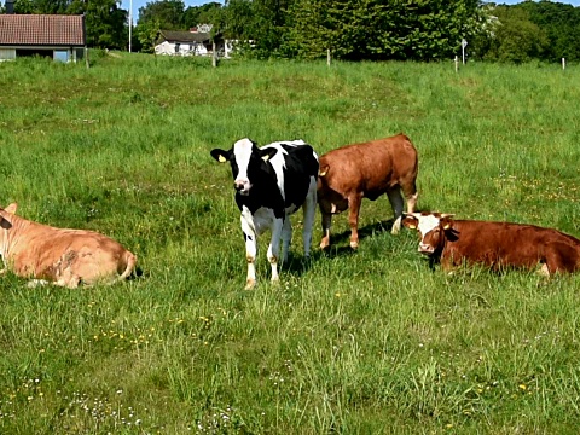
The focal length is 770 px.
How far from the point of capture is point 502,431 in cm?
439

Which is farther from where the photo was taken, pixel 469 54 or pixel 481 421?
pixel 469 54

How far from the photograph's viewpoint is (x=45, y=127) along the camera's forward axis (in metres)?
19.7

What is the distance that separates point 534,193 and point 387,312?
696cm

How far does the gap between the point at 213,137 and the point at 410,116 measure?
733cm

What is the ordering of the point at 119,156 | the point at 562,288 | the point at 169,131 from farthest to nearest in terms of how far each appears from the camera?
the point at 169,131 > the point at 119,156 > the point at 562,288

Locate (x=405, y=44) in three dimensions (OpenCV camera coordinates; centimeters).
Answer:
(757, -1138, 5077)

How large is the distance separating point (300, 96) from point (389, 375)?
2003cm

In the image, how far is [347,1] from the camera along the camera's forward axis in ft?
169

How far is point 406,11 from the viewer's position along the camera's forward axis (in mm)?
51206

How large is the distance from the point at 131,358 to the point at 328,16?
4851 centimetres

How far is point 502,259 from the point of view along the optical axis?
27.4ft

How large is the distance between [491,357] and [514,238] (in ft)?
11.0

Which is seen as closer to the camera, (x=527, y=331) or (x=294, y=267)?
(x=527, y=331)

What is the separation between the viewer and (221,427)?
4.48 metres

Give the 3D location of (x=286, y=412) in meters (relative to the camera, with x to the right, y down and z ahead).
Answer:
(-0.02, 1.16, 4.60)

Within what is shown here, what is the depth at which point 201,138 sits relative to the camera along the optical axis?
55.2ft

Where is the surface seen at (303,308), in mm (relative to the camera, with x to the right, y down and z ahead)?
(121, 797, 6755)

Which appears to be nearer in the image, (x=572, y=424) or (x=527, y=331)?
(x=572, y=424)

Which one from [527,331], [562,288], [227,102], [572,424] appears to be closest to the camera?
[572,424]

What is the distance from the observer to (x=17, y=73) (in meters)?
26.9

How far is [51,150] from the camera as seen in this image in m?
16.1

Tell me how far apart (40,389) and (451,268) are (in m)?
4.82
